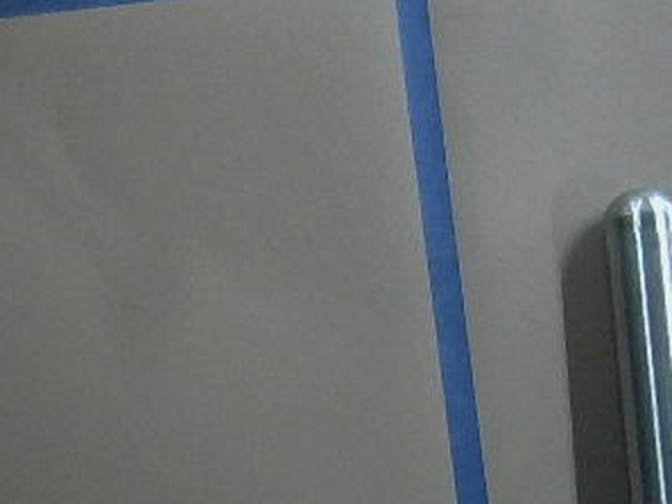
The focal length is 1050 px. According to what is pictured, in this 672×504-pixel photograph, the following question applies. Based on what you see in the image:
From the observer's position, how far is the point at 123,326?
32.8cm

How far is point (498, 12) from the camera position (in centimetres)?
33.2

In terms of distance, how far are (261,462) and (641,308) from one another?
0.13 m

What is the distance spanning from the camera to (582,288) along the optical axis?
1.083 ft

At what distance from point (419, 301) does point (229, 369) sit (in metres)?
0.06

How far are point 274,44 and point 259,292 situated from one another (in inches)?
3.04

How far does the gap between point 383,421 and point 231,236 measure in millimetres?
75

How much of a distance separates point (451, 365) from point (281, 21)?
119 millimetres

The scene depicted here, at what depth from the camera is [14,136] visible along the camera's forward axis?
0.33 m

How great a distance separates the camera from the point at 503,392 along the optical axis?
32.9cm

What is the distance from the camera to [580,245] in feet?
1.08

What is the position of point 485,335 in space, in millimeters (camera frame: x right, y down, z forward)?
(47, 26, 329)

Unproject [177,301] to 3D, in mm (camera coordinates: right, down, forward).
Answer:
(-49, 16, 328)

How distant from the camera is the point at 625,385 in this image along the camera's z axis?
1.049ft

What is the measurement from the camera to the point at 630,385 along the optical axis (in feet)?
1.04

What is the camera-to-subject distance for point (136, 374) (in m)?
0.33

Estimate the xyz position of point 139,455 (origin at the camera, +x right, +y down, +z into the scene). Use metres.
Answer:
(-0.061, 0.063, 0.327)
